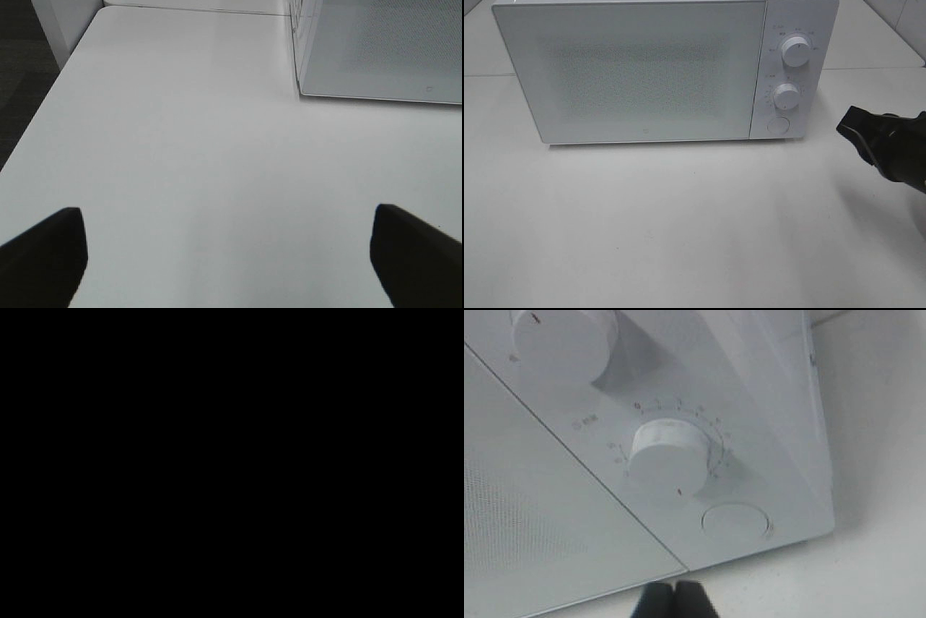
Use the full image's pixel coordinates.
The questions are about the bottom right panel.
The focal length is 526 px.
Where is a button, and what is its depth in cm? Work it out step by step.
Location: (736, 521)
Edge pixels: (701, 525), (770, 525)
Size in pixels = 770 − 701 = 69 px
Physical size ≈ 3.7 cm
Distance = focal length × physical size ÷ size in pixels = 526 × 3.7 ÷ 69 = 28.2 cm
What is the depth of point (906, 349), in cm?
36.6
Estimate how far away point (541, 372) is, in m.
0.210
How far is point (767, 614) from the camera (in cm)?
29.3
